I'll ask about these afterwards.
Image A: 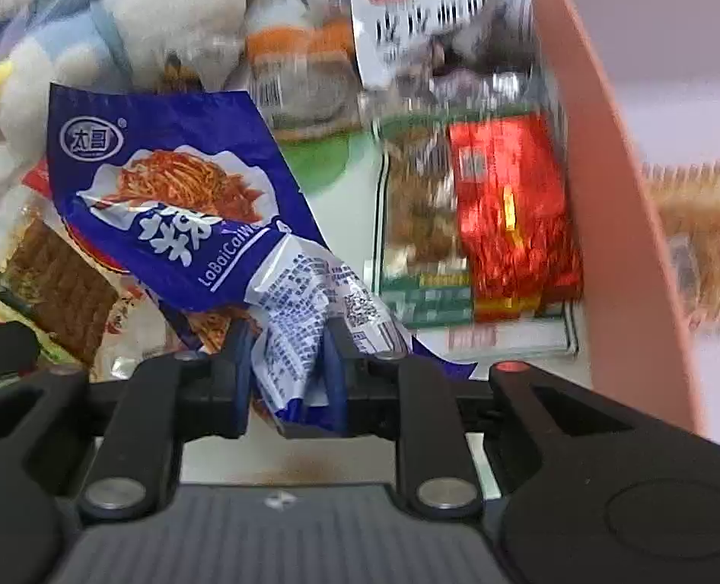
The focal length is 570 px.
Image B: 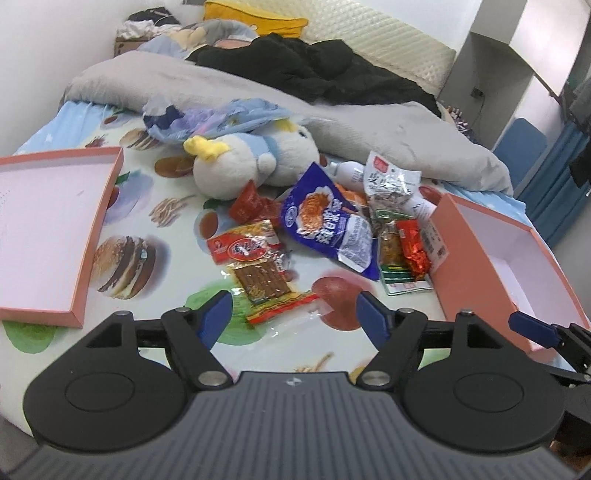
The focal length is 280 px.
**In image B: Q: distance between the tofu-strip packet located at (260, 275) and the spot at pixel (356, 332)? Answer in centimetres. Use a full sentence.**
The spot at pixel (356, 332) lies at a distance from the tofu-strip packet located at (260, 275) of about 13.9 centimetres.

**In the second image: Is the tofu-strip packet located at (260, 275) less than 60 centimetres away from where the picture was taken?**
Yes

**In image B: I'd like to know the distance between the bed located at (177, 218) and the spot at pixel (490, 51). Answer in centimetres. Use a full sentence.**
The actual distance between the bed located at (177, 218) and the spot at pixel (490, 51) is close to 245.1 centimetres.

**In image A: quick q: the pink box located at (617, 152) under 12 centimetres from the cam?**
No

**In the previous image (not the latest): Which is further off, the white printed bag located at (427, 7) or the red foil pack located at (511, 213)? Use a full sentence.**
Depth comparison of the white printed bag located at (427, 7) and the red foil pack located at (511, 213): the farther is the white printed bag.

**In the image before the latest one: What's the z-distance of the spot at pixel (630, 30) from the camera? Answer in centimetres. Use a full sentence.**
Relative to the camera, the spot at pixel (630, 30) sits at a depth of 29.1 centimetres.

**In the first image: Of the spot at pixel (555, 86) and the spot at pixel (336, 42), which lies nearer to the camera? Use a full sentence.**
Measured from the camera, the closer of the spot at pixel (555, 86) and the spot at pixel (336, 42) is the spot at pixel (555, 86).

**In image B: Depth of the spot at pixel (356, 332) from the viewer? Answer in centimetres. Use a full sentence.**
Seen from the camera, the spot at pixel (356, 332) lies at a depth of 32.1 centimetres.

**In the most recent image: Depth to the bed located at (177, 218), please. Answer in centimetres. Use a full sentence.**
The bed located at (177, 218) has a depth from the camera of 36.8 centimetres.

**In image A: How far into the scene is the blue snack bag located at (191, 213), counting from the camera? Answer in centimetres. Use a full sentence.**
The blue snack bag located at (191, 213) sits 14.5 centimetres from the camera.

